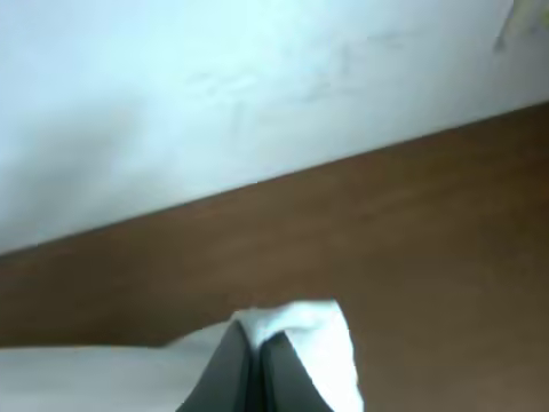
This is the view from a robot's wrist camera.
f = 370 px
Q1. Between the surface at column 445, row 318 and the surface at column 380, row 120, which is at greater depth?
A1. The surface at column 380, row 120

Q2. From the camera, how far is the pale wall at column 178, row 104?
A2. Roughly 41.7 cm

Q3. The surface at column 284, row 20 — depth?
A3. Roughly 36.7 cm

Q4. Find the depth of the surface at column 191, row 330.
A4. Roughly 45.0 cm

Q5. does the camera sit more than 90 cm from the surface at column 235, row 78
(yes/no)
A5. No

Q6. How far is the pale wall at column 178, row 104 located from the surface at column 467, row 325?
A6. Roughly 40.7 cm

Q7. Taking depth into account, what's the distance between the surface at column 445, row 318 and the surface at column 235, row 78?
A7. Roughly 35.8 cm

